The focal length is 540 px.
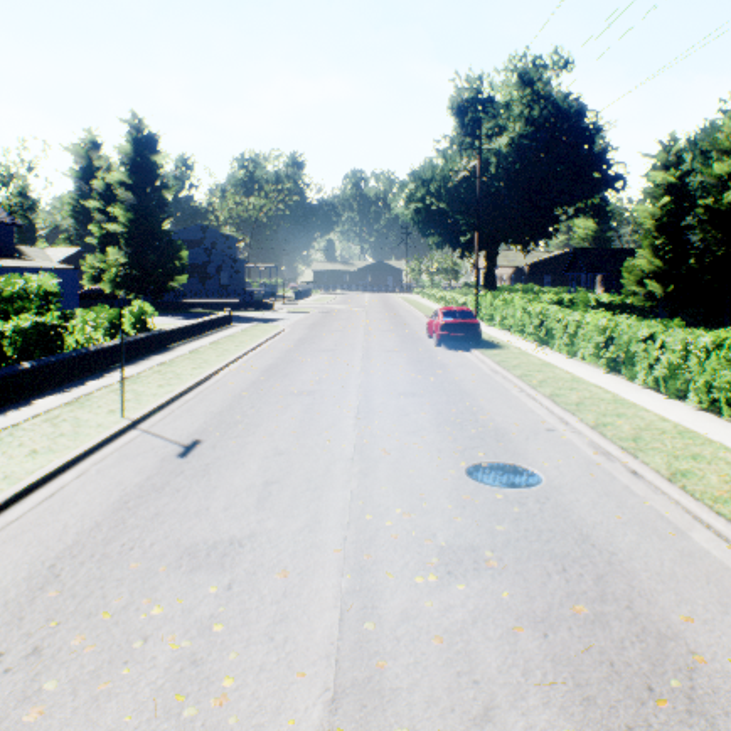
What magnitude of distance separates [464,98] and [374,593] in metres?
53.6

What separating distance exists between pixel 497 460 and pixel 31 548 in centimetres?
654

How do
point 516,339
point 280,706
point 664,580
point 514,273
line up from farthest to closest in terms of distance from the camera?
point 514,273 > point 516,339 > point 664,580 > point 280,706

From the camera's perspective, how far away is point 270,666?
14.3 feet

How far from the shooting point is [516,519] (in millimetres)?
6923

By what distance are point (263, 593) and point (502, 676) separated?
7.28 feet

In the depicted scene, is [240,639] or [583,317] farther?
[583,317]

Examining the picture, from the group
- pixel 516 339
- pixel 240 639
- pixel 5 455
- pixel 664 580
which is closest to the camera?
pixel 240 639

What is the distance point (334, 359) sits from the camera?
19.4m

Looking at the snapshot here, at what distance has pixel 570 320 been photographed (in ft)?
64.2

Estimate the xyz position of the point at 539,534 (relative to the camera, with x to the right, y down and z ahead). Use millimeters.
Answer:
(2026, 1931, 6543)

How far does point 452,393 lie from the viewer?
14.1 meters

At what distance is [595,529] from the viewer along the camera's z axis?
22.0 ft

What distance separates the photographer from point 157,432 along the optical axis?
1042 centimetres

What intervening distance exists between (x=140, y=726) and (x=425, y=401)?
32.4 ft

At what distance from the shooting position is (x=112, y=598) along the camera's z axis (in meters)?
5.18

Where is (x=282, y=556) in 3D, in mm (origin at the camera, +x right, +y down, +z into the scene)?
(-888, 1995, 5959)

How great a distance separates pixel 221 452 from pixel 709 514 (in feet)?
23.2

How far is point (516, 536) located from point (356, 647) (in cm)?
264

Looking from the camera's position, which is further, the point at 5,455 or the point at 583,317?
the point at 583,317

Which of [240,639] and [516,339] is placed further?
[516,339]

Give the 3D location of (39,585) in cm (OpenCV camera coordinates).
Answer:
(-313, 208, 539)

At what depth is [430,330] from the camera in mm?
24892
